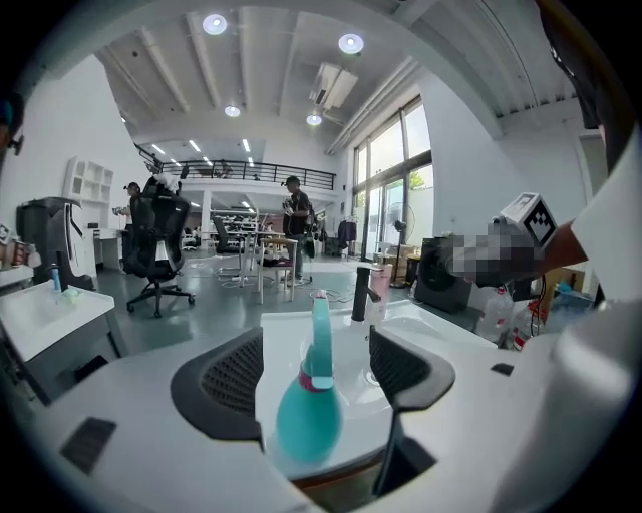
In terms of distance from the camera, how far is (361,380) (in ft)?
0.844

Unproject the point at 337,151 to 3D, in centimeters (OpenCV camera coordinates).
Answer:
(76.1, -475.8, 624.1)

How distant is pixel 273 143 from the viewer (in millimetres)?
5611

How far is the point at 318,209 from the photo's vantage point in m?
7.405

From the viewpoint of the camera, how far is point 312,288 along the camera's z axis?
2.237 metres

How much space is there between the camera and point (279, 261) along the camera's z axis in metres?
1.683

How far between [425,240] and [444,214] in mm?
988

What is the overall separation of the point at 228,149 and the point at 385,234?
8378 millimetres

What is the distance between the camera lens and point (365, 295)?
0.476m

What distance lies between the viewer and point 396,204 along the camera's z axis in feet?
12.048

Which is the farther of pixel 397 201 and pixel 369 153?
pixel 369 153

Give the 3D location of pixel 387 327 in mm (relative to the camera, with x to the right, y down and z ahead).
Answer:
(216, 237, 445)

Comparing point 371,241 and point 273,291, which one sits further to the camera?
point 371,241

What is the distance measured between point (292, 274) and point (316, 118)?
19.164 ft

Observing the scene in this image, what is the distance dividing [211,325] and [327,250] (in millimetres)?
5362

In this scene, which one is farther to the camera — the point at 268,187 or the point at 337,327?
the point at 268,187

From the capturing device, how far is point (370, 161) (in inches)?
188.33

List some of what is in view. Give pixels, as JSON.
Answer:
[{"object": "bottle", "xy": [307, 411]}]
